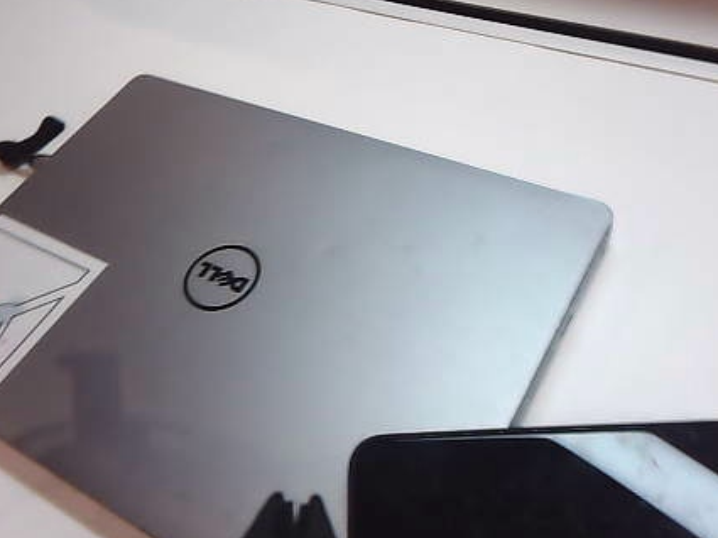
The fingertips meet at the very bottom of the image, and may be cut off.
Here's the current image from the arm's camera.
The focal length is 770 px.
Question: Give the along-axis distance from the fingertip plane to the phone. A rough figure will do.
Answer: about 5 inches

Question: Find the left/right offset of the phone relative to the tips of the gripper. A rough figure will do.
Answer: 4 inches to the right

